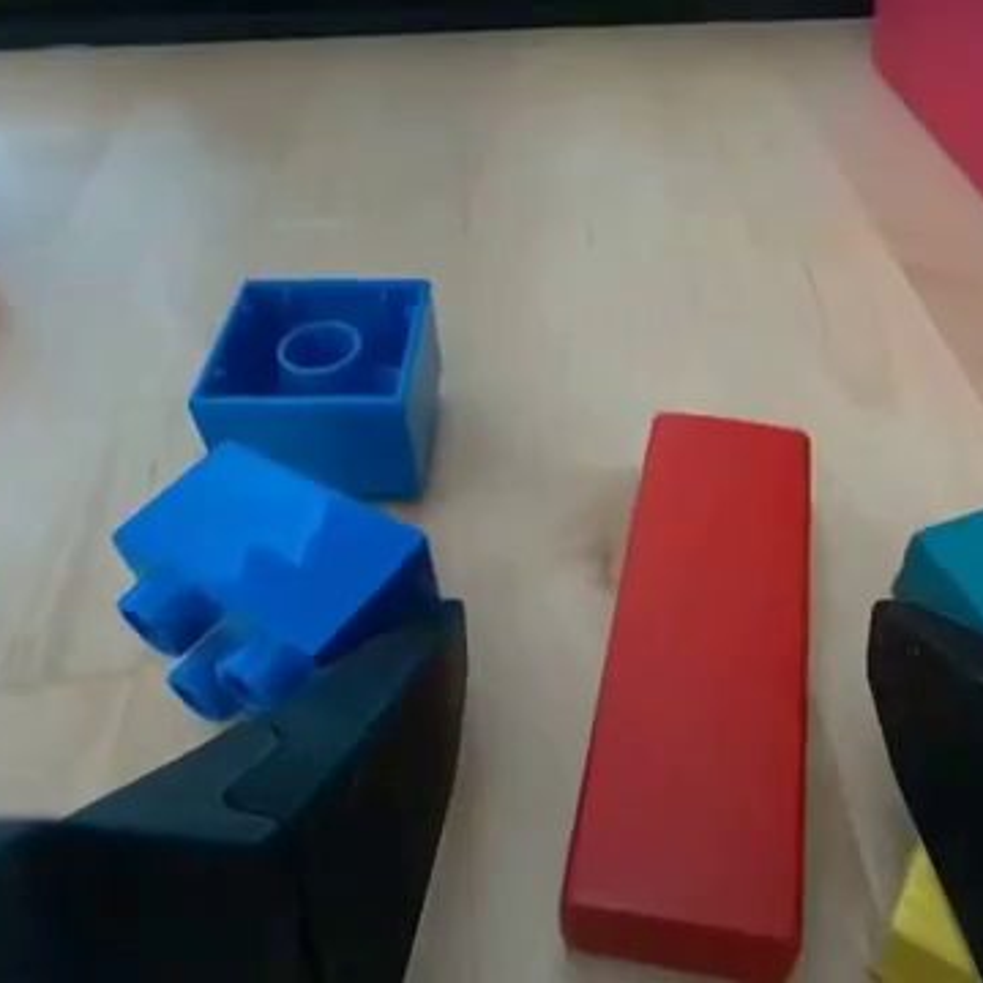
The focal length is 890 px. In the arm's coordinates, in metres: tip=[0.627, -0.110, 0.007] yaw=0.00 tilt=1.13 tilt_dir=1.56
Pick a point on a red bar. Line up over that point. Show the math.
Red bar: pixel (697, 678)
Where the gripper would land: (664, 654)
Gap right in the picture: about 0.004 m
Gap up in the picture: about -0.004 m
Picture right, in the arm's axes = (cos(yaw), sin(yaw)) = (cos(0.00), sin(0.00)) = (1.000, 0.000)
Picture up, in the arm's axes = (-sin(yaw), cos(yaw)) = (0.000, 1.000)
Move = gap right * picture right + gap up * picture up = 0.004 * (1.000, 0.000) + (-0.004) * (0.000, 1.000) = (0.004, -0.004) m
New position = tip + move = (0.627, -0.110) + (0.004, -0.004) = (0.631, -0.114) m
Distance to move = sqrt(0.004^2 + (-0.004)^2) = 0.006 m
Already lined up (within 0.02 m)? 0.006 < 0.02, so yes
